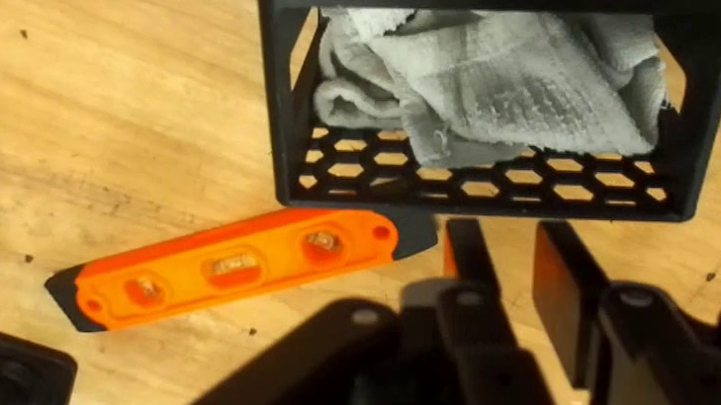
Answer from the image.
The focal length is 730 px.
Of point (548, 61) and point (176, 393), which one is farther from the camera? point (176, 393)
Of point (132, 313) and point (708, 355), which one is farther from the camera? point (132, 313)
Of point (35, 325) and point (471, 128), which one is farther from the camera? point (35, 325)
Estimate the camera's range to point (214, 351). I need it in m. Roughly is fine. 0.47
